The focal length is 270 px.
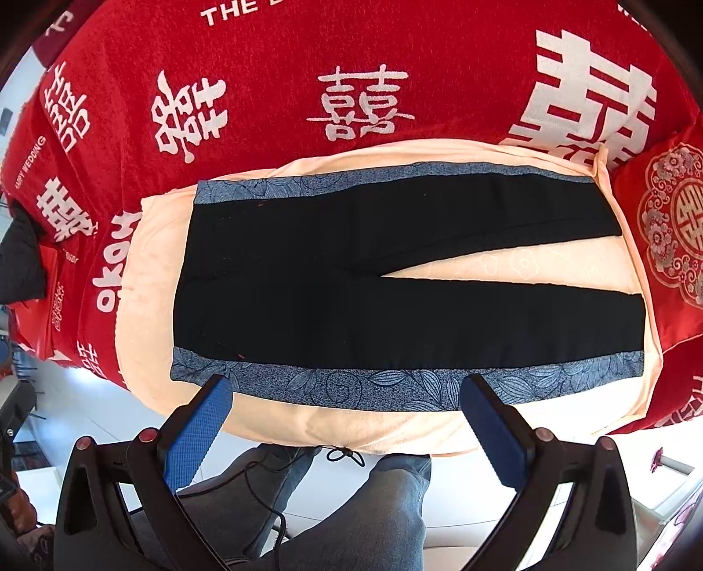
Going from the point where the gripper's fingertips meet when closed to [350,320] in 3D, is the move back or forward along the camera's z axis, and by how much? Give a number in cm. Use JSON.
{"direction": "forward", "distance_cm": 23.0}

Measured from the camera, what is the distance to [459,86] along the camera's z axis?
0.928 ft

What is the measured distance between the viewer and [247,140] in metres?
0.422

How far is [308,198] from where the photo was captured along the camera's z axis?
16.96 inches

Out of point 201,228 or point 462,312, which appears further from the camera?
point 201,228

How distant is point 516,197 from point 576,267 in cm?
15.4

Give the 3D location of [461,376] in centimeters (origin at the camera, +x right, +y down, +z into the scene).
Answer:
(15.1, 10.0, 31.8)

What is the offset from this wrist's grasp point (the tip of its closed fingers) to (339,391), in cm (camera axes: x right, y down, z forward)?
(-0.9, 8.8, 22.1)

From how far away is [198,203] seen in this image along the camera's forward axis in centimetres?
44.5

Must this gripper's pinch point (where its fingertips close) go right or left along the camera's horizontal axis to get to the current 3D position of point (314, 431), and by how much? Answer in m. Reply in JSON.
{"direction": "left", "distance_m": 0.047}

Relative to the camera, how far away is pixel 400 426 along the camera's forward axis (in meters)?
0.345

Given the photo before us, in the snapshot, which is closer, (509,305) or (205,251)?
(509,305)

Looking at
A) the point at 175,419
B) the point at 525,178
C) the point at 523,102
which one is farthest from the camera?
the point at 525,178

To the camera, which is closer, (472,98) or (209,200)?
(472,98)

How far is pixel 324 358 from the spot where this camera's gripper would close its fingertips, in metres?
0.237

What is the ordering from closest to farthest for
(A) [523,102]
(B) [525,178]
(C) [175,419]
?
(C) [175,419] < (A) [523,102] < (B) [525,178]

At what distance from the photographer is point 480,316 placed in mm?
328

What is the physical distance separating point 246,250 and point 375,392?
0.968ft

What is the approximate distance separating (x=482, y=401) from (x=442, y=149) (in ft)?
1.472

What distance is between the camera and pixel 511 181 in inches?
14.35

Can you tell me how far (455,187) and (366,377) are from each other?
0.320 m

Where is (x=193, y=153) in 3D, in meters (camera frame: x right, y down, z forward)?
(-0.309, -0.297, 0.431)

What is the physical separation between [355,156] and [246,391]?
43.0 cm

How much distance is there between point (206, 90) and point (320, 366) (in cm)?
50.5

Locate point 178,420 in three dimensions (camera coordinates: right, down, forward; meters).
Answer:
(-0.058, 0.042, 0.075)

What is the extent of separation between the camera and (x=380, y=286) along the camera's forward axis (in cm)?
36.3

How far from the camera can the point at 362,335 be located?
35.2 cm
